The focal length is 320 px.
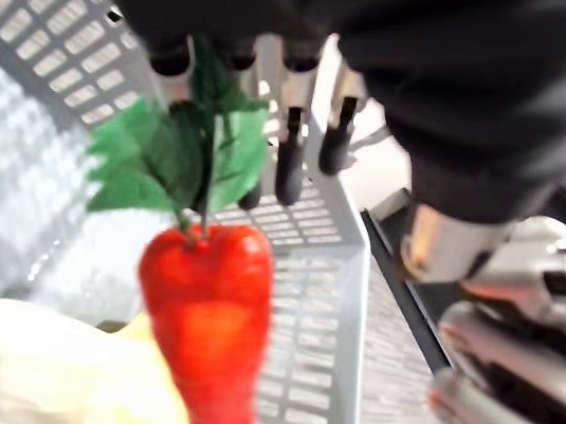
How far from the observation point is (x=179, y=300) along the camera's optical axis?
9.0 cm

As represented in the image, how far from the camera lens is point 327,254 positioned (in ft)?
1.110

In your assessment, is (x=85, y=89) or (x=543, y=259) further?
(x=85, y=89)

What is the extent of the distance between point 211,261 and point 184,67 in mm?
58

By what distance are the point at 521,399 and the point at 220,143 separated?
10.5 cm

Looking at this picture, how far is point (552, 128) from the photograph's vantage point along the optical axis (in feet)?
0.188

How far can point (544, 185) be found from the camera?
0.219 feet

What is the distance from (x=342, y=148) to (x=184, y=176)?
9.9 cm

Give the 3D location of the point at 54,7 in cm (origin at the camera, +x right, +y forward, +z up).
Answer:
(-14.5, 19.7, 12.9)

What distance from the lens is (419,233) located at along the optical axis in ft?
0.270

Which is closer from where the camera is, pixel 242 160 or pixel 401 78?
pixel 401 78

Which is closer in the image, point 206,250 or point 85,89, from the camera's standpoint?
point 206,250

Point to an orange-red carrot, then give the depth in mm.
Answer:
(208, 337), 89 mm

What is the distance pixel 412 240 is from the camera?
8.7cm

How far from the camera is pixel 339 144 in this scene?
17.0 cm

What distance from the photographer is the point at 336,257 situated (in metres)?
0.329

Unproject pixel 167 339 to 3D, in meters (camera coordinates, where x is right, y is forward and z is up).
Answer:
(-0.033, 0.090, -0.036)

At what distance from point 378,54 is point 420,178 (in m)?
0.027

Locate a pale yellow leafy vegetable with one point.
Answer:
(35, 383)
